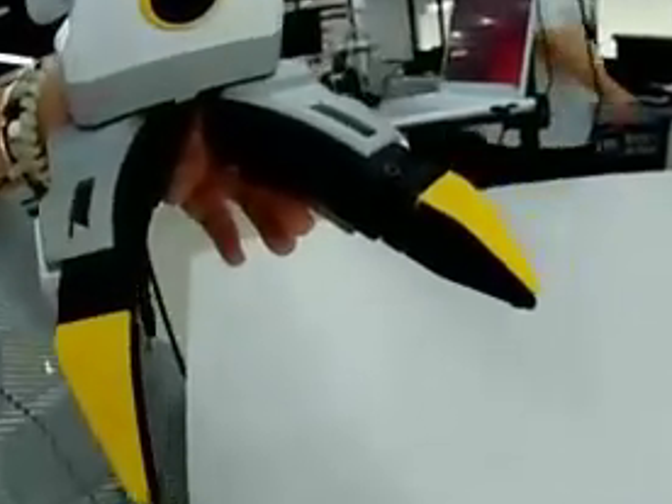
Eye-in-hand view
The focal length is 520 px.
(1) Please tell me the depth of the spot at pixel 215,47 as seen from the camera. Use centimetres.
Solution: 15.6 centimetres
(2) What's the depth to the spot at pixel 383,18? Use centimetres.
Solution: 521.9 centimetres
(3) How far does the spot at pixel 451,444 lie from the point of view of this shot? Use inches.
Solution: 9.4 inches
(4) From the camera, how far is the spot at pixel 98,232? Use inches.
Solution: 5.2 inches
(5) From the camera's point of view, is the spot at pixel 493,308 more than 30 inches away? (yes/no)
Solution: no
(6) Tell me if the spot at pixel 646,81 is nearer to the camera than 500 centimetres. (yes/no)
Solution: yes
